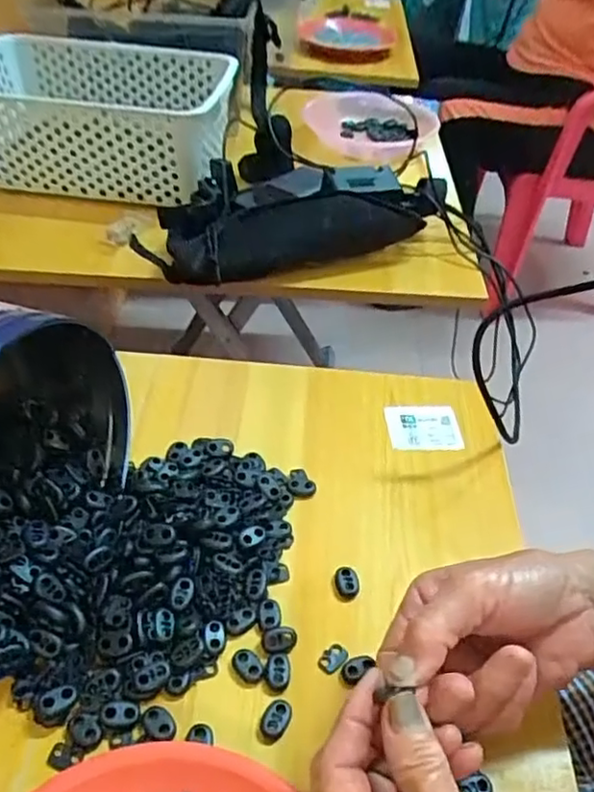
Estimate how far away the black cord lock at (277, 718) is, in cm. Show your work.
Opposite edges: (287, 701), (264, 740)
True span: about 2.5 cm
Span in the image = sqrt((287 - 264)^2 + (740 - 701)^2) = 45 px
Focal length: about 620 px
Distance = focal length * true span / span in the image = 620 * 2.5 / 45 = 34.4 cm
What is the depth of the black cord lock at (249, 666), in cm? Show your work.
Opposite edges: (247, 649), (248, 684)
True span: about 2.1 cm
Span in the image = sqrt((248 - 247)^2 + (684 - 649)^2) = 35 px
Distance = focal length * true span / span in the image = 620 * 2.1 / 35 = 37.2 cm
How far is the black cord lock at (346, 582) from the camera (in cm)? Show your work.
Opposite edges: (346, 566), (346, 602)
True span: about 2.4 cm
Span in the image = 602 - 566 = 36 px
Distance = focal length * true span / span in the image = 620 * 2.4 / 36 = 41.3 cm
